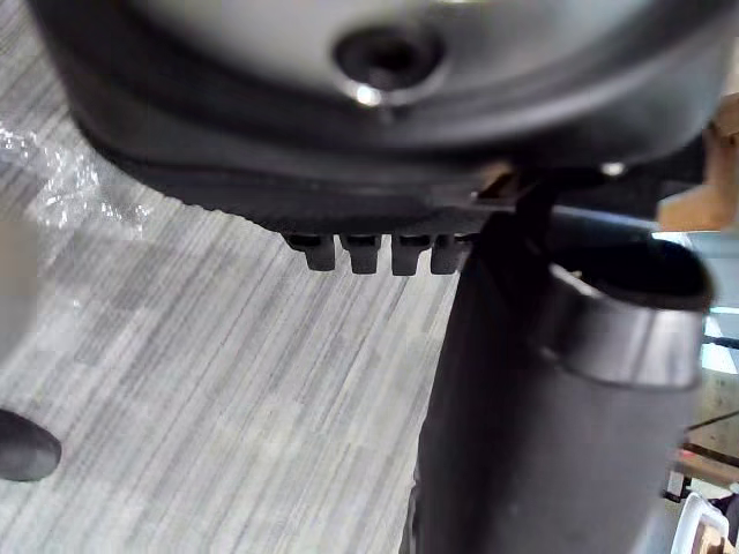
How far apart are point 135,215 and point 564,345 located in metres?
0.643

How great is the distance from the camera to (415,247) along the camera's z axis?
137 mm

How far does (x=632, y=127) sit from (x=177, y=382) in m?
0.694

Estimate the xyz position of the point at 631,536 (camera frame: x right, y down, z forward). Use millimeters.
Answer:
(35, 34, 49)

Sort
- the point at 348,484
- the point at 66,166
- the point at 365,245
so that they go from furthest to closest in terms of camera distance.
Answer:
the point at 348,484 → the point at 66,166 → the point at 365,245

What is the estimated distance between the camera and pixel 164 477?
60.4 cm

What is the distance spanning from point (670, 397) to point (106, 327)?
2.197 ft

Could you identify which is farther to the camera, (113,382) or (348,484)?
(348,484)

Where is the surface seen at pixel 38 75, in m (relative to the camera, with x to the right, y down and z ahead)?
(-0.460, -0.293, 0.445)

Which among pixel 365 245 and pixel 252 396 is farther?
pixel 252 396

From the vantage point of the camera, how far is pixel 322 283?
0.727m

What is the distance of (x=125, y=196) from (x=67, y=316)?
19.3cm

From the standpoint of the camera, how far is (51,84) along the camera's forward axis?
0.455 m

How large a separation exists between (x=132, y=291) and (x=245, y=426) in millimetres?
319

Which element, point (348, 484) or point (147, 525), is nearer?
point (147, 525)

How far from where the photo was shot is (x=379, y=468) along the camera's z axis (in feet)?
2.992

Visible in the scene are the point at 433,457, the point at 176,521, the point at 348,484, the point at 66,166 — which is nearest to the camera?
the point at 433,457

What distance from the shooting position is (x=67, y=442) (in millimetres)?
522

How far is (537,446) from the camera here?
4.7 centimetres

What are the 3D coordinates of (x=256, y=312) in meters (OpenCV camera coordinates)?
(-0.243, 0.030, 0.655)

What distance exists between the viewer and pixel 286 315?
69.1cm

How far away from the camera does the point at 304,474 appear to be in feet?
2.543

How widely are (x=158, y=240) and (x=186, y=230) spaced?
0.043 metres
